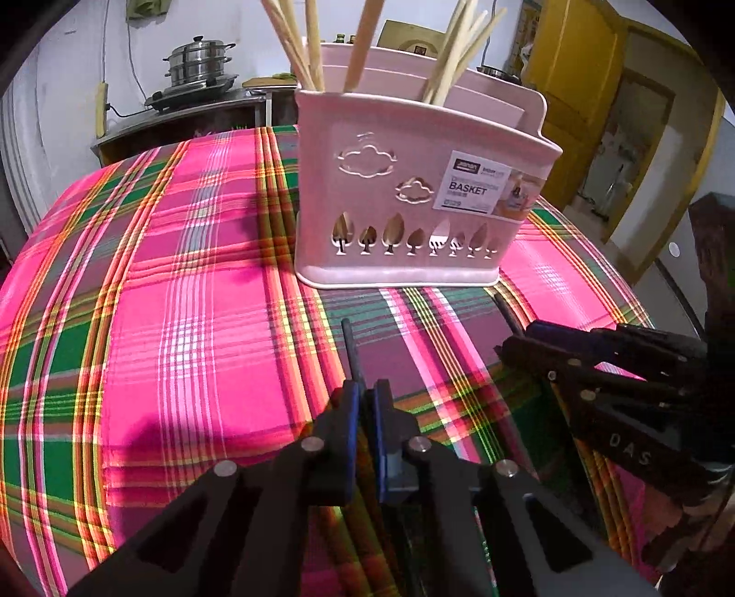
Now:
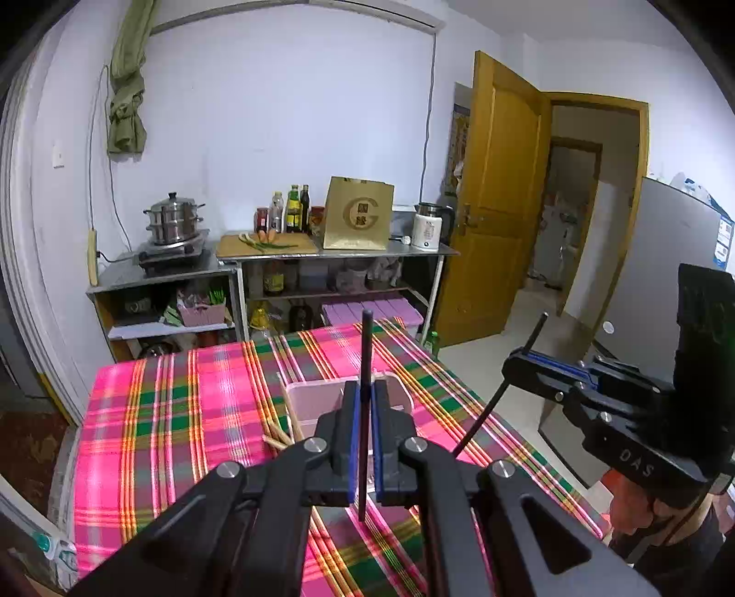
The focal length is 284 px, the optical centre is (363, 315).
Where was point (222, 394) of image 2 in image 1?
[210, 159]
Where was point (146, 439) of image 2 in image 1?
[86, 222]
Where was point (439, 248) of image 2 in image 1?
hidden
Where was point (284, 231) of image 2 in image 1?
hidden
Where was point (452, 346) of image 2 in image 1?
hidden
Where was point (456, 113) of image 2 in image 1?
[526, 4]
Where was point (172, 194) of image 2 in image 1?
[198, 38]
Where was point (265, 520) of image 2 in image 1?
on the gripper
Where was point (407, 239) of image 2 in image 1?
hidden
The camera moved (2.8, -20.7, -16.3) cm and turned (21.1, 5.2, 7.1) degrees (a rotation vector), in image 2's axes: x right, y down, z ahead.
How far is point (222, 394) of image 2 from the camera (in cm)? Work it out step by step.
Same point in image 1: (210, 159)
Lens distortion: too large to triangulate
Depth by eye ≈ 47.0 cm
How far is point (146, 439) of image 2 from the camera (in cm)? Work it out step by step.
Same point in image 1: (86, 222)
Lens distortion: too large to triangulate
Depth by eye ≈ 33.9 cm
